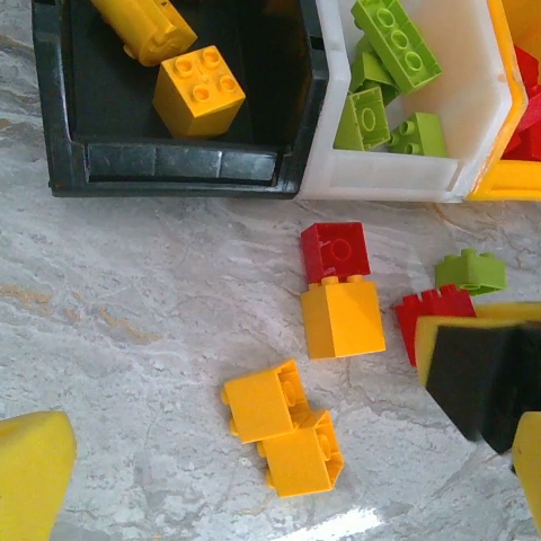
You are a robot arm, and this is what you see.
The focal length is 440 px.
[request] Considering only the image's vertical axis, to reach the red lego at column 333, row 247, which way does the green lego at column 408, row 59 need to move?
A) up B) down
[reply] B)
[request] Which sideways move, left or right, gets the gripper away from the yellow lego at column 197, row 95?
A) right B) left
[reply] A)
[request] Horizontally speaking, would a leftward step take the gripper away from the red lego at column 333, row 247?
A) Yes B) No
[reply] A)
